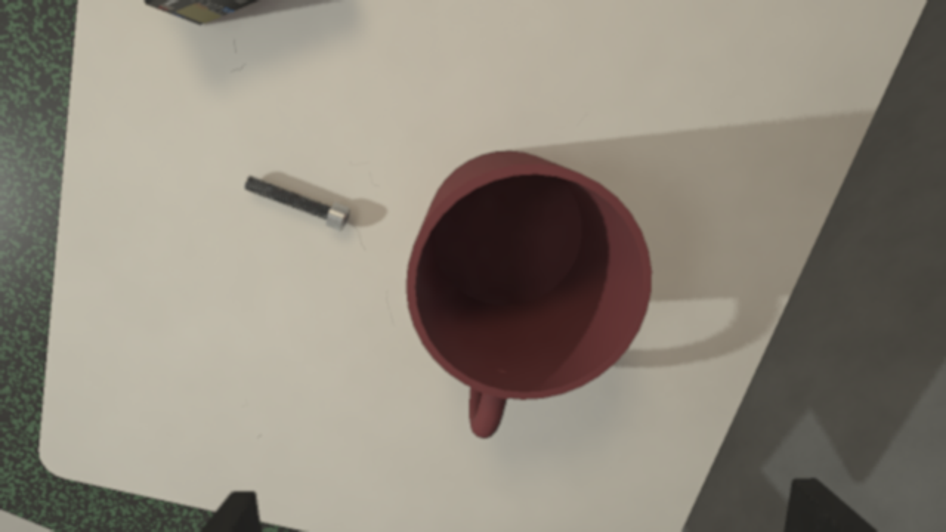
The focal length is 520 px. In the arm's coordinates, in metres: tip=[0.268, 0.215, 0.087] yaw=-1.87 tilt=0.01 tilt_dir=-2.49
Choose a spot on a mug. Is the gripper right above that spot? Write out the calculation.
Mug: at (525, 281)
Spot straight below the gripper: (488, 284)
Gap right in the image ~ 0.019 m
Gap up in the image ~ 0.001 m
Image right, in the arm's axes = (cos(yaw), sin(yaw)) = (cos(-1.87), sin(-1.87)) = (-0.295, -0.956)
Image up, in the arm's axes = (-sin(yaw), cos(yaw)) = (0.956, -0.295)
Move = gap right * image right + gap up * image up = 0.019 * (-0.295, -0.956) + 0.001 * (0.956, -0.295) = (-0.005, -0.018) m
New position = tip + move = (0.268, 0.215) + (-0.005, -0.018) = (0.263, 0.197) m
Distance to move = sqrt((-0.005)**2 + (-0.018)**2) = 0.019 m
Lined up (within 0.02 m)? 0.019 < 0.02, so yes
